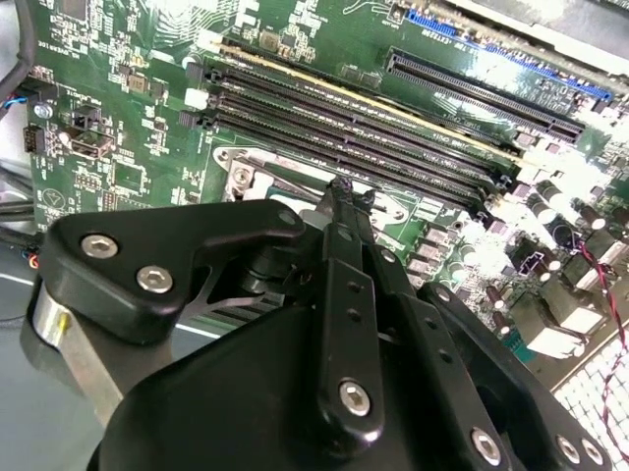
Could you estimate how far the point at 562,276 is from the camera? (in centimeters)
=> 21.3 cm
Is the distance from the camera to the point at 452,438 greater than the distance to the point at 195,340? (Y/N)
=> N
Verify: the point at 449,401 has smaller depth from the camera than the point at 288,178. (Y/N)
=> Y
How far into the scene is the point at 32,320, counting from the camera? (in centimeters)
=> 7.8 cm
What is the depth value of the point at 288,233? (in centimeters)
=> 10.7 cm
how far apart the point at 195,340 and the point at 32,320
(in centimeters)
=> 17.4 cm
